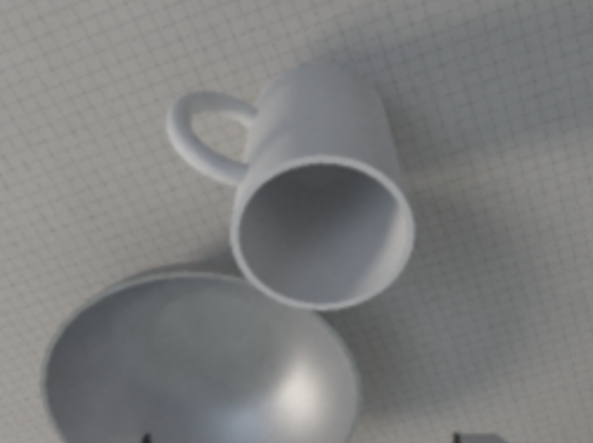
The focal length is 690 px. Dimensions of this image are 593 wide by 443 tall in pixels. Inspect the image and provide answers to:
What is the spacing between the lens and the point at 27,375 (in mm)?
447

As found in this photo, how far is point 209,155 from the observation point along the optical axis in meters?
0.267

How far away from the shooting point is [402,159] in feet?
1.191

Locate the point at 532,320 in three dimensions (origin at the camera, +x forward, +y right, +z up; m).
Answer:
(0.420, 0.144, -0.060)

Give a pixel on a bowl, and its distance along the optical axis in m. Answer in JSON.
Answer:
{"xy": [205, 384], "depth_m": 0.444}

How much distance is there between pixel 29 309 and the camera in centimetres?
41.9

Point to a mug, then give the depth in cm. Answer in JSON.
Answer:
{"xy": [309, 209], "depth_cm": 34.8}

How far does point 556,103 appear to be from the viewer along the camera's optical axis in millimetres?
345

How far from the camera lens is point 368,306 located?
0.415 metres

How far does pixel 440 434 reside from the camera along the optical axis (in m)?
0.472

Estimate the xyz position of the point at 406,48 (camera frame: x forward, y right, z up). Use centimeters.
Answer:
(33.1, 5.4, 8.5)

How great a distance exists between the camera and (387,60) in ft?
1.097

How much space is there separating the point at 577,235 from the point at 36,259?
307 millimetres
